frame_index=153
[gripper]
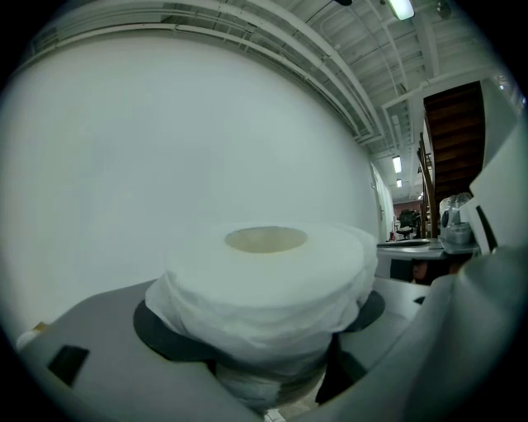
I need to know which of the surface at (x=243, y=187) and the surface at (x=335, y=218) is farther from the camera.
The surface at (x=335, y=218).
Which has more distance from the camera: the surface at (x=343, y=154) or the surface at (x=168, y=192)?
The surface at (x=343, y=154).
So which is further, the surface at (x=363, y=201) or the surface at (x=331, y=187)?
The surface at (x=363, y=201).
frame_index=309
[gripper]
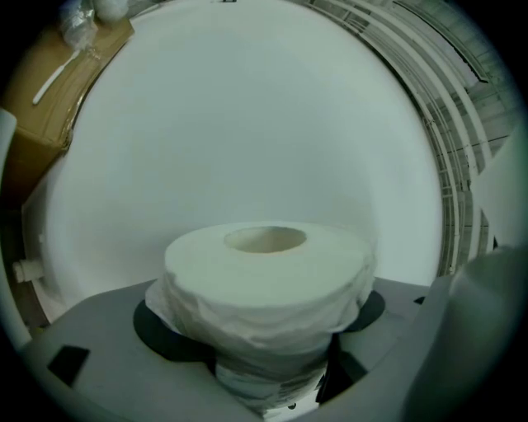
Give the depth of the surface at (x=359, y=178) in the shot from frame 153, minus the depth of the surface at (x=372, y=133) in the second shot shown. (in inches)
51.7 inches.
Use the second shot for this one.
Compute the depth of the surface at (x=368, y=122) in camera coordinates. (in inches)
Approximately 7.6 inches.
